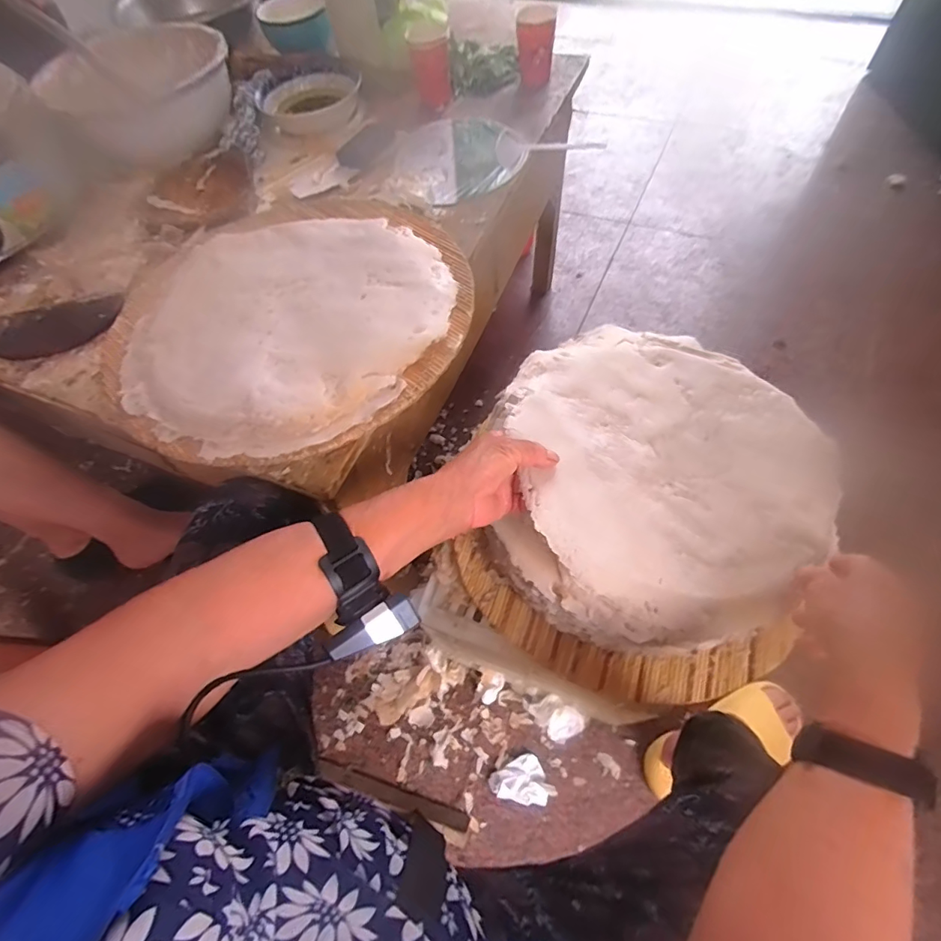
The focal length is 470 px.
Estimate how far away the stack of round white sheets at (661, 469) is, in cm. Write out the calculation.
Endpoints: (490, 531), (836, 531)
Physical span ≈ 35.8 cm
Span in pixels = 836 − 490 = 346 px
Depth = focal length × physical span ÷ span in pixels = 470 × 35.8 ÷ 346 = 48.6 cm
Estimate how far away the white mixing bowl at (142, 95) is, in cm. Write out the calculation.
Endpoints: (30, 87), (231, 87)
Physical span ≈ 30.6 cm
Span in pixels = 231 − 30 = 201 px
Depth = focal length × physical span ÷ span in pixels = 470 × 30.6 ÷ 201 = 71.6 cm
